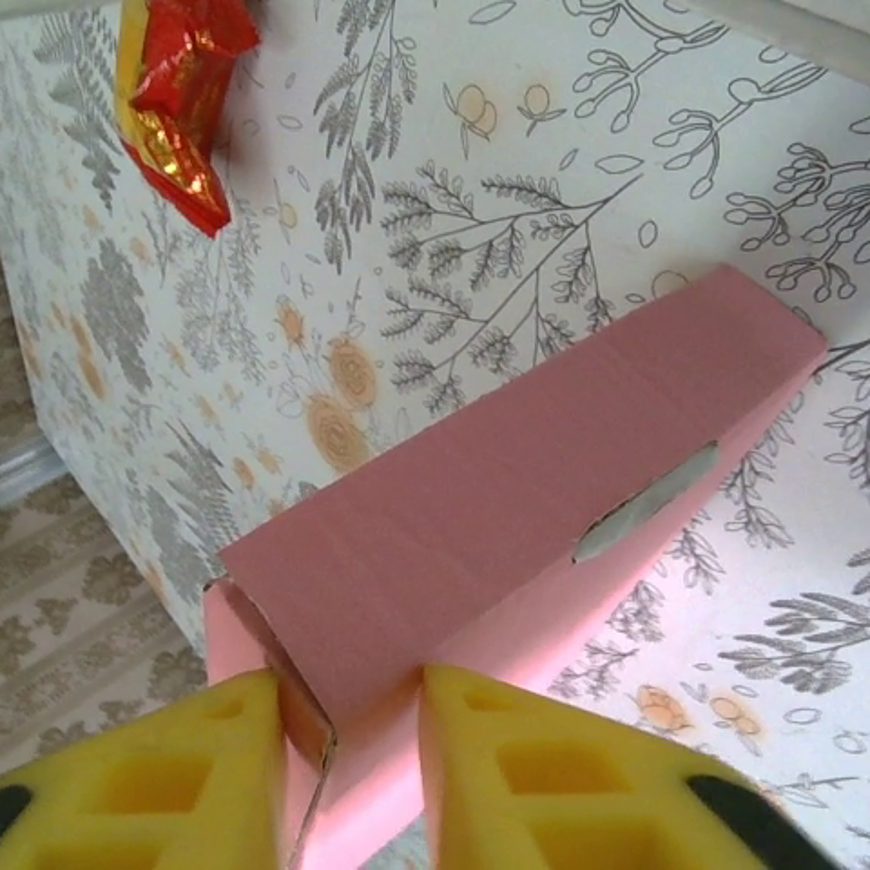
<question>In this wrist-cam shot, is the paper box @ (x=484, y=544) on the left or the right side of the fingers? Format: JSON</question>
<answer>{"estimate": "right"}</answer>
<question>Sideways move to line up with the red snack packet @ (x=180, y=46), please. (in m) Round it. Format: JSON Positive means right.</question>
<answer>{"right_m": -0.05}</answer>
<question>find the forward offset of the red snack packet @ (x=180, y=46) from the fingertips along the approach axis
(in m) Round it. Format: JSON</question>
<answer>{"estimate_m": 0.17}</answer>
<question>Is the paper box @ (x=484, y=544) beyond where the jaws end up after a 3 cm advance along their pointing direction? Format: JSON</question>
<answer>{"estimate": false}</answer>
